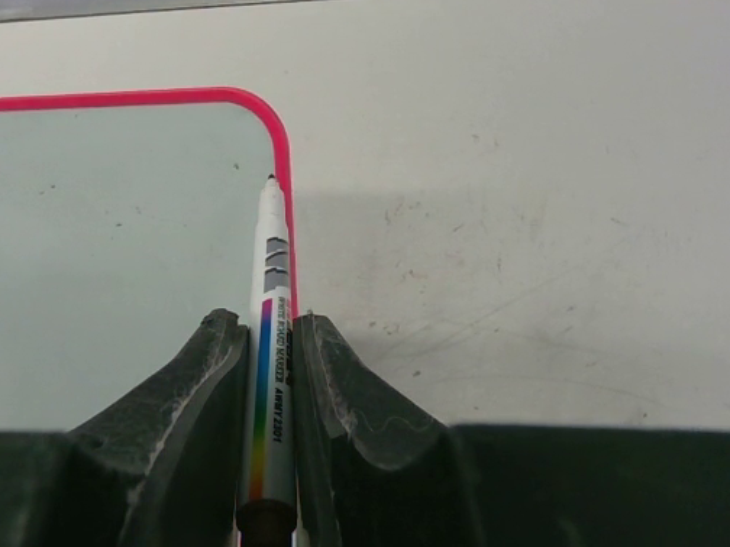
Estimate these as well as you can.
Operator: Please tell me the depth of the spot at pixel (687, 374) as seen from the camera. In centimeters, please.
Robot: It's roughly 41.4 cm from the lens.
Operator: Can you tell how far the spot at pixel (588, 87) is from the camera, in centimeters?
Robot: 51.9 cm.
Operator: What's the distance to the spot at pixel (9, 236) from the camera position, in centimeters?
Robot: The camera is 25.7 cm from the spot at pixel (9, 236).
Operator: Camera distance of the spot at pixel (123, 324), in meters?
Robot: 0.255 m, roughly.
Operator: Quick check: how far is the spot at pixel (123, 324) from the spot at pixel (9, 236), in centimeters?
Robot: Best guess: 6.6 cm.
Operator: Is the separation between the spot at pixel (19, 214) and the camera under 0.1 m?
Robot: no
